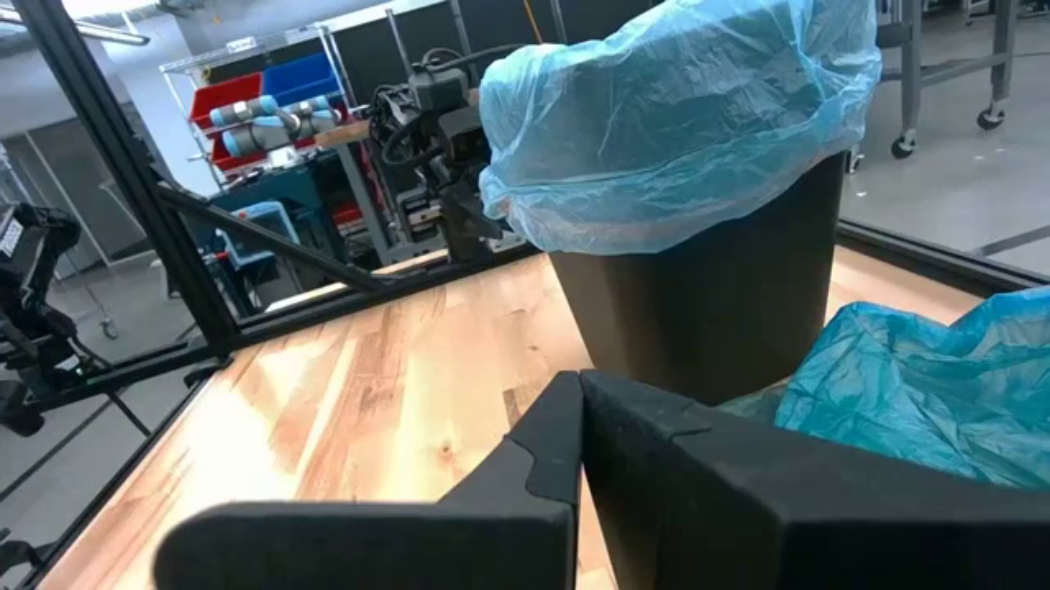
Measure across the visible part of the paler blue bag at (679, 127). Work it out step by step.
Actual span ≈ 20.5 cm
Endpoints: (484, 127), (863, 127)
Span in the image = 863 − 484 = 379 px
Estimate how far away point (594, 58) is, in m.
0.245
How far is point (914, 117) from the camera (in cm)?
297.0
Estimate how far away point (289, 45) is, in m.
3.948
